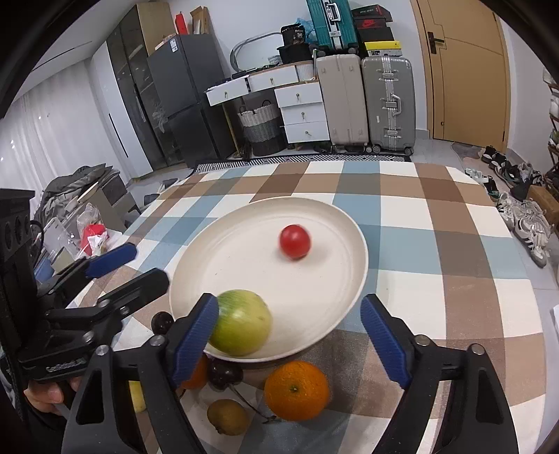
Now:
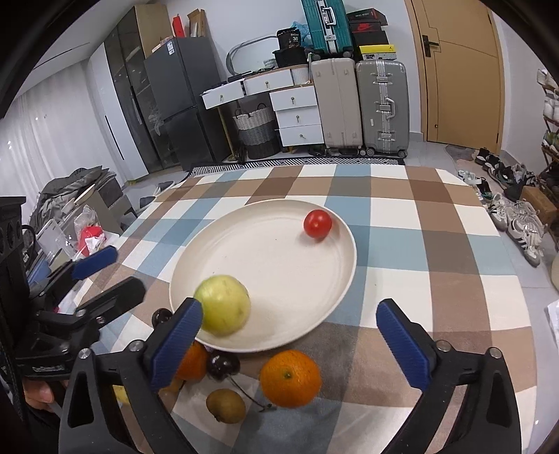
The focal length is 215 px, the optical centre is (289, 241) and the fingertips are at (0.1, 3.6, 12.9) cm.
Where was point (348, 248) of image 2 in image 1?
[359, 249]
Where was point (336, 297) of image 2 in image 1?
[347, 302]
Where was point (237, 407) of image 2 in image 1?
[239, 419]
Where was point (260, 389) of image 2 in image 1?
[264, 400]
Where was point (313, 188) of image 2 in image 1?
[320, 186]
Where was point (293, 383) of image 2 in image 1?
[300, 397]
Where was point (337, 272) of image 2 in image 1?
[347, 275]
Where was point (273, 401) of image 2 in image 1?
[278, 413]
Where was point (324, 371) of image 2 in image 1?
[332, 382]
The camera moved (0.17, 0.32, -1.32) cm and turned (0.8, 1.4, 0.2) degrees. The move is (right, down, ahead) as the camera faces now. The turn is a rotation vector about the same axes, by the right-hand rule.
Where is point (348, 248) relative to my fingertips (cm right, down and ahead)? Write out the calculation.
Same point in image 1: (359, 249)
Lens distortion: small
Without the rotation = (359, 249) rotated by (-0.8, -1.4, -0.2) degrees = (353, 252)
Parallax in x = 353 − 348 = 5 px, too small to triangulate
Depth by eye ≈ 20.3 cm
Right of the camera = (x − centre x) × depth / focal length = (348 − 289) × 20.3 / 215 = 5.6 cm
Down from the camera = (y − centre y) × depth / focal length = (248 − 241) × 20.3 / 215 = 0.7 cm
From the fingertips = (right, down, depth) − fingertips = (5.6, 0.7, 20.3) − (0.1, 3.6, 12.9) = (5.5, -2.9, 7.4) cm
Would closing now pinch that exact spot? no
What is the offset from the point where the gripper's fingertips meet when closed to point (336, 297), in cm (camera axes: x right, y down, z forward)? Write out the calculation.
Same point in image 1: (347, 302)
Lens distortion: small
Without the rotation = (347, 302) rotated by (-0.8, -1.4, -0.2) degrees = (342, 305)
Parallax in y = 305 − 297 = 8 px, too small to triangulate
Depth by eye ≈ 17.3 cm
Right of the camera ≈ 3.9 cm
Down from the camera ≈ 4.7 cm
From the fingertips = (right, down, depth) − fingertips = (3.9, 4.7, 17.3) − (0.1, 3.6, 12.9) = (3.8, 1.1, 4.4) cm
Would closing now pinch that exact spot? no
